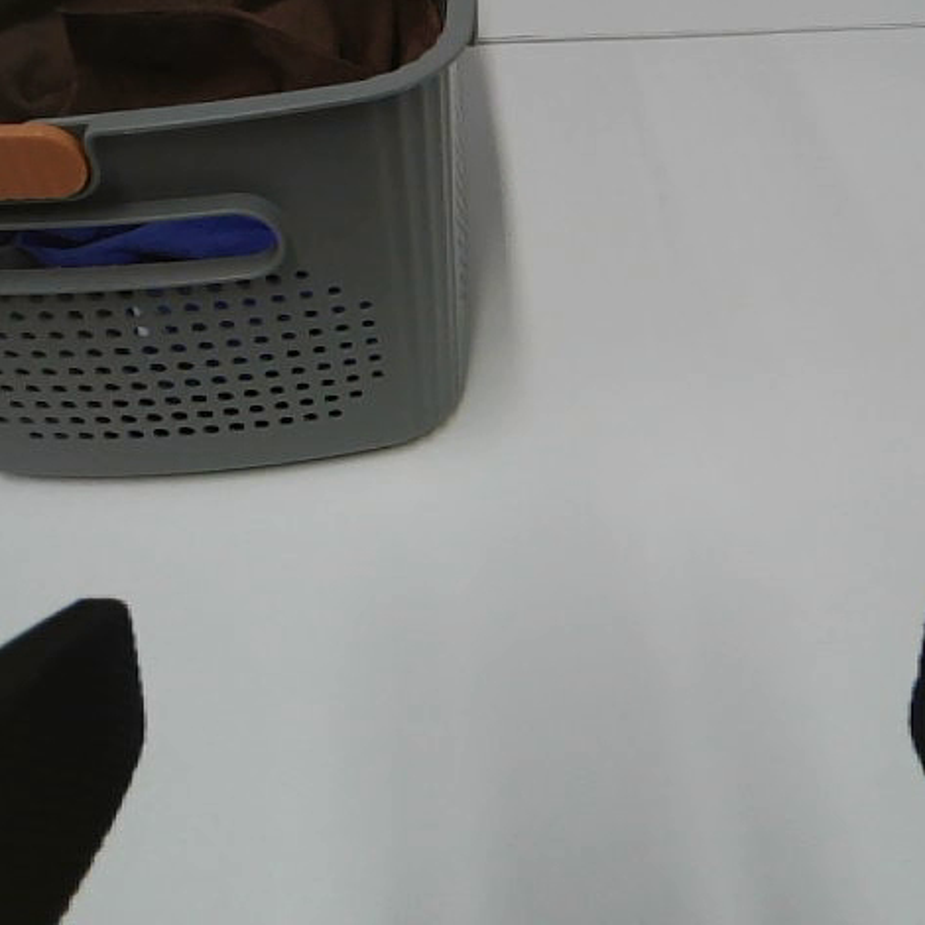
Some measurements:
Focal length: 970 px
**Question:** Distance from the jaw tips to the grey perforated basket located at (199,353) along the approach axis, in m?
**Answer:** 0.257 m

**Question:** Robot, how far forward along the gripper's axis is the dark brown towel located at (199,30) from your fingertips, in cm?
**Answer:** 36.8 cm

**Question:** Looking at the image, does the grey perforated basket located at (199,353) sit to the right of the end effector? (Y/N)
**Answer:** N

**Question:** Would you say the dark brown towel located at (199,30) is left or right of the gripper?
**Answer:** Left

